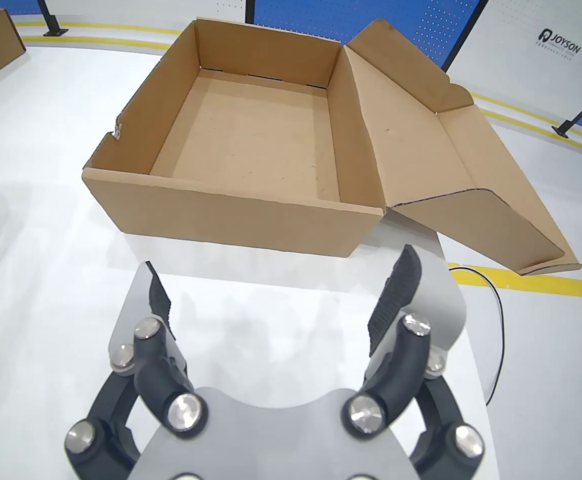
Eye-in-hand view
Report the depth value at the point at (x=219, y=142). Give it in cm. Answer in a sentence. The distance between the lens and the point at (x=219, y=142) is 27.3cm.
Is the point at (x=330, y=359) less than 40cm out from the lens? yes
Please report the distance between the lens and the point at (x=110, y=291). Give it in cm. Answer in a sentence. The point at (x=110, y=291) is at a depth of 17.5cm.
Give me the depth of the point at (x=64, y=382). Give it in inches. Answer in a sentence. Relative to the camera, the point at (x=64, y=382) sits at a depth of 5.5in.
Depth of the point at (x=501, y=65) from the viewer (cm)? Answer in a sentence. The point at (x=501, y=65) sits 172.0cm from the camera.
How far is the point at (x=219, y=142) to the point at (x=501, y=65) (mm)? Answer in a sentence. From the point at (x=219, y=142) to the point at (x=501, y=65) it is 2561mm.
